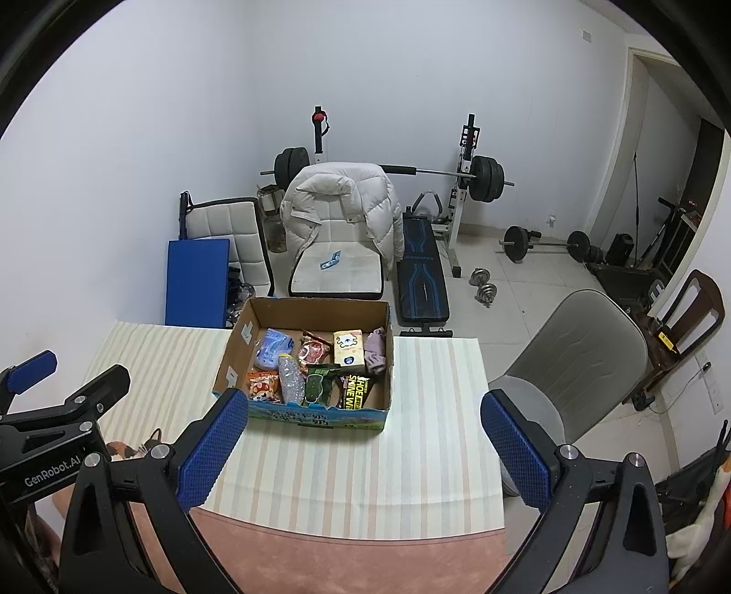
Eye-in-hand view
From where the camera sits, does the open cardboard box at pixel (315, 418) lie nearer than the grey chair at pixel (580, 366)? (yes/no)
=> Yes.
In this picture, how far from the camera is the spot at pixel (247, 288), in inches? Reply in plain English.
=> Seen from the camera, the spot at pixel (247, 288) lies at a depth of 47.2 in.
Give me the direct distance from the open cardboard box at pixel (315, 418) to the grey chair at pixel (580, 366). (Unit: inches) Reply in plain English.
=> As the crow flies, the open cardboard box at pixel (315, 418) to the grey chair at pixel (580, 366) is 31.1 in.
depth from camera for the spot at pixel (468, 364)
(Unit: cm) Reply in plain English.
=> From where the picture was taken, the spot at pixel (468, 364) is about 61.8 cm away.
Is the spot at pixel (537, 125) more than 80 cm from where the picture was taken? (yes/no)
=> Yes.
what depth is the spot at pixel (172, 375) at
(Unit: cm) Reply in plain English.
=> Looking through the camera, the spot at pixel (172, 375) is about 58.7 cm away.
